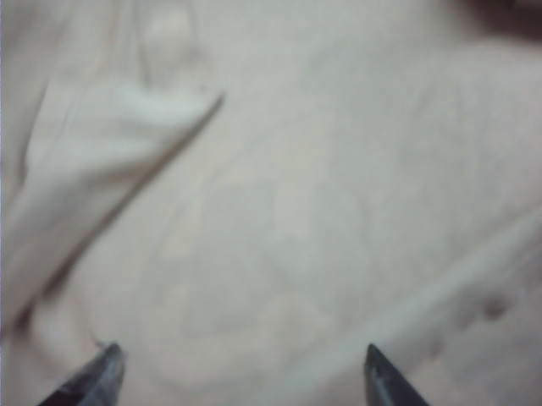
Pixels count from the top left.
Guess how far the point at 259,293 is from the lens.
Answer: 0.19 m
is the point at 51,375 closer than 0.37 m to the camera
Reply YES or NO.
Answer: YES
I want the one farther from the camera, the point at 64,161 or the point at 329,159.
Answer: the point at 329,159
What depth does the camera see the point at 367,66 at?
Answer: 0.22 m
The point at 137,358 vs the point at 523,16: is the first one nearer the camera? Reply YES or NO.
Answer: YES
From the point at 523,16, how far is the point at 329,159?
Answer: 0.19 m
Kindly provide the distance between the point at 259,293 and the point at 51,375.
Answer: 0.09 m
